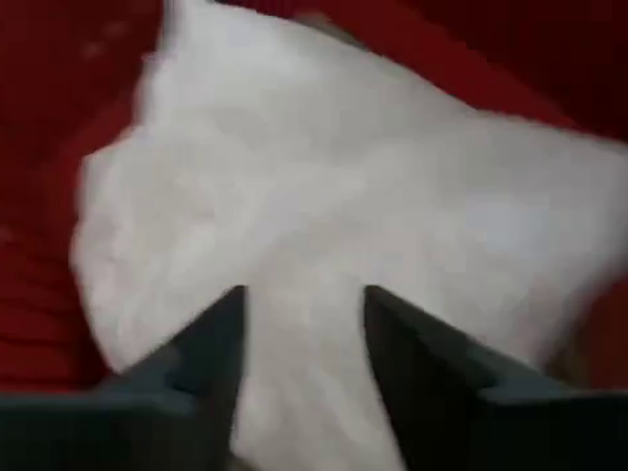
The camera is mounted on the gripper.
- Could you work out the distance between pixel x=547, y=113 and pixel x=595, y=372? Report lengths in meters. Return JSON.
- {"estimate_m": 0.177}
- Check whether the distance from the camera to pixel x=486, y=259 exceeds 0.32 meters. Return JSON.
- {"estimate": false}
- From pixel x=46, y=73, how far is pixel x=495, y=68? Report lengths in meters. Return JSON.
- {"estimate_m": 0.388}
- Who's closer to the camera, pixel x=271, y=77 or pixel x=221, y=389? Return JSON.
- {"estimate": "pixel x=221, y=389"}
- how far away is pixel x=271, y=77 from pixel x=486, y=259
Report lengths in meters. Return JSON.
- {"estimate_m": 0.190}
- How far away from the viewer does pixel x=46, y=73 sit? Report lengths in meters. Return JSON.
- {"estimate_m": 0.371}
